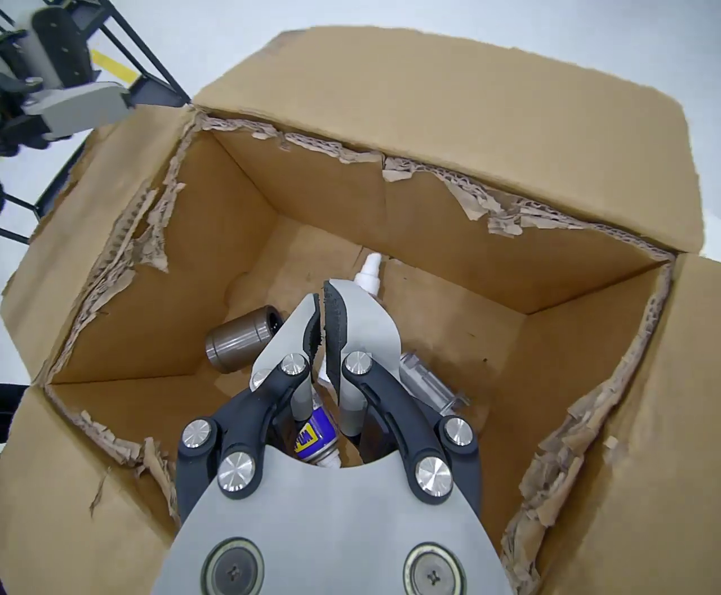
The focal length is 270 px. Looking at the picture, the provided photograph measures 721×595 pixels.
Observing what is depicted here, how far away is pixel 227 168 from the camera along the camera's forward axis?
248 mm

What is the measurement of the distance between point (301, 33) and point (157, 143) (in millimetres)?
131

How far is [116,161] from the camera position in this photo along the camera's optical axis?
0.199 meters

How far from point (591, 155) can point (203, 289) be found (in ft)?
1.021

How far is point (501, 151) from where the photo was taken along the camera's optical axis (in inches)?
5.10

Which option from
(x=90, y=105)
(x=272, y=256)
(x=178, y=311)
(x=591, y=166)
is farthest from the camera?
(x=272, y=256)

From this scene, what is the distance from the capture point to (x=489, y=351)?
24.9 centimetres

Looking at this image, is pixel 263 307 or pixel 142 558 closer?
pixel 142 558

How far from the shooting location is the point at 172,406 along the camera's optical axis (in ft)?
0.771

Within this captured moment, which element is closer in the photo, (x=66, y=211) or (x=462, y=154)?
(x=462, y=154)

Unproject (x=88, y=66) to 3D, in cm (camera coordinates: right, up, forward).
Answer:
(-21.0, 19.5, 21.4)

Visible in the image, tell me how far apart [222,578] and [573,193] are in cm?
17.8

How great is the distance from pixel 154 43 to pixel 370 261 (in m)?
2.389

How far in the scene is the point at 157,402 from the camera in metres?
0.229

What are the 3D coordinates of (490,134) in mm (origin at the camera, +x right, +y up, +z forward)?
(80, 82, 133)

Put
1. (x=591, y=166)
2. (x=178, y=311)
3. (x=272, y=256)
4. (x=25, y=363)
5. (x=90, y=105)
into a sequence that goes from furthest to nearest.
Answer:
(x=272, y=256)
(x=178, y=311)
(x=25, y=363)
(x=90, y=105)
(x=591, y=166)

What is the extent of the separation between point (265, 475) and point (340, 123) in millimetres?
169

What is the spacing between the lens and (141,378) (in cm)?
24.5

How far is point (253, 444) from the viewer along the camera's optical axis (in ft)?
0.211

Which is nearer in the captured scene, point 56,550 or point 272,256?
point 56,550

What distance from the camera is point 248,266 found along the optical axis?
1.075 ft

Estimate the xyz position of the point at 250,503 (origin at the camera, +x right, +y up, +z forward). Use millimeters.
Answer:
(-18, -43, 56)

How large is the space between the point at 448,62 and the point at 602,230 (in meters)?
0.127
